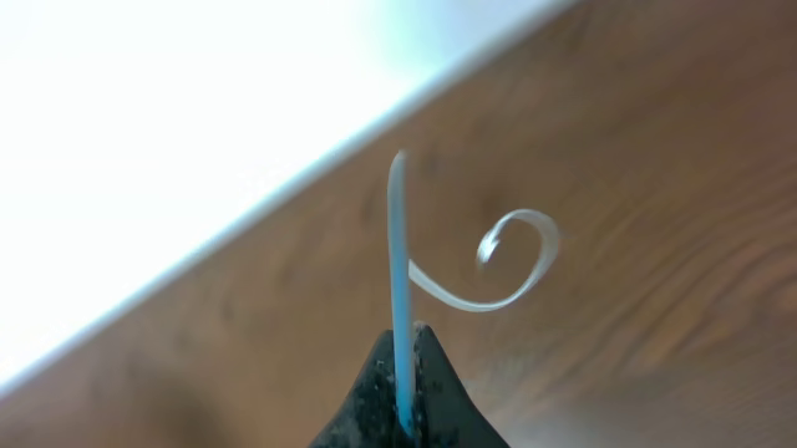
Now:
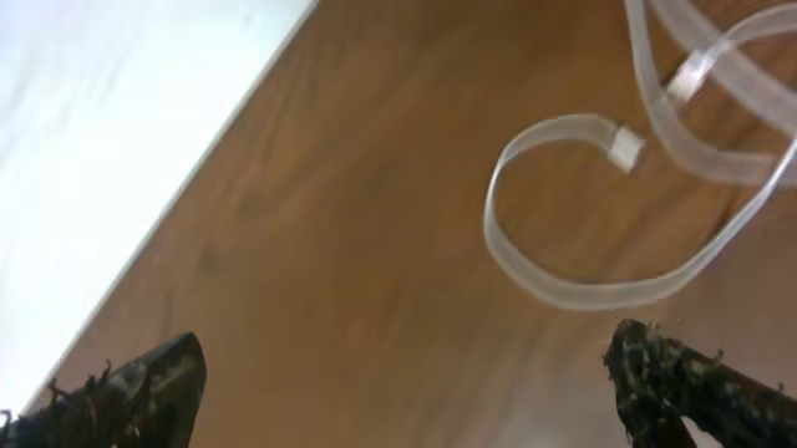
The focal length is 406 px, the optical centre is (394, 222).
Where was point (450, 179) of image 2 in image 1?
[703, 126]
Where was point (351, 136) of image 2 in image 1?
[614, 75]
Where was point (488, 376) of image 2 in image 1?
[700, 288]
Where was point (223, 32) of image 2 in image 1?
out of view
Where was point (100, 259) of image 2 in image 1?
[347, 123]
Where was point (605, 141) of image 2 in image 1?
out of view
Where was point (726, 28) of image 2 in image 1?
out of view
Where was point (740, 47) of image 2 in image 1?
out of view
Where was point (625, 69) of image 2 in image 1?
out of view
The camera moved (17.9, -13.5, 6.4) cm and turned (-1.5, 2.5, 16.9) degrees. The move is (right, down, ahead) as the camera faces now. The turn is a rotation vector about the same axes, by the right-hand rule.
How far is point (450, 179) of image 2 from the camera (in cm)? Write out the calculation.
Same point in image 1: (703, 126)
Lens distortion: small
Corrected for the turn = (703, 126) rotated by (1.5, -2.5, -16.9) degrees = (637, 36)
Parallax in x = 637 - 450 = 187 px
Pixels from centre = 637 - 394 = 243 px
Depth = (focal length * move right - pixels from centre * move ahead) / parallax = (406 * 17.9 - 243 * 6.4) / 187 = (7267.4 - 1555.2) / 187 = 5712.2 / 187 = 30.5 cm
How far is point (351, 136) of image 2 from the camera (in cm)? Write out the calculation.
Same point in image 1: (614, 75)
Lens distortion: small
Corrected for the turn = (614, 75) rotated by (1.5, -2.5, -16.9) degrees = (541, 11)
Parallax in x = 541 - 351 = 190 px
Pixels from centre = 541 - 394 = 147 px
Depth = (focal length * move right - pixels from centre * move ahead) / parallax = (406 * 17.9 - 147 * 6.4) / 190 = (7267.4 - 940.8) / 190 = 6326.6 / 190 = 33.3 cm
